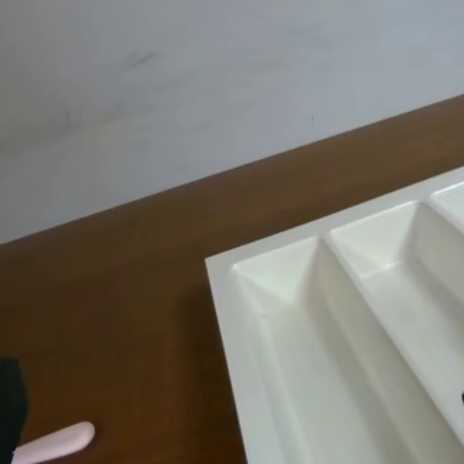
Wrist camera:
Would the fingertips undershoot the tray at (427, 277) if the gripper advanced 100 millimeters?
Yes.
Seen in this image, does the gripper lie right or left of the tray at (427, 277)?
Left.
